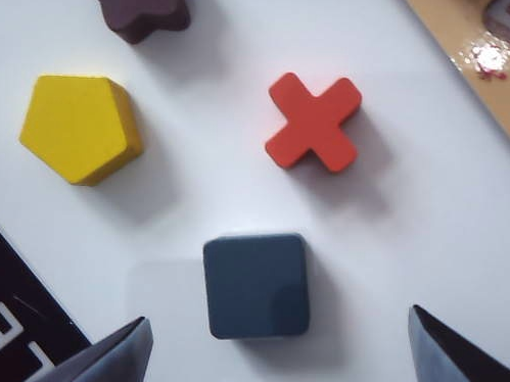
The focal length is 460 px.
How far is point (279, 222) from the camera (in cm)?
16.0
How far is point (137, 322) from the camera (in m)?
0.112
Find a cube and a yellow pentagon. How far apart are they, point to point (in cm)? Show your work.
Cube: at (258, 285), depth ≈ 14.9 cm
Yellow pentagon: at (79, 130), depth ≈ 14.9 cm
Difference in the image plane ≈ 7.5 cm
Depth difference = 14.9 - 14.9 = 0.0 cm
Straight-line distance = √(difference in the image plane² + depth difference²) = √(7.5² + 0.0²) = 7.5 cm
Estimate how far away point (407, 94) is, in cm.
15.4
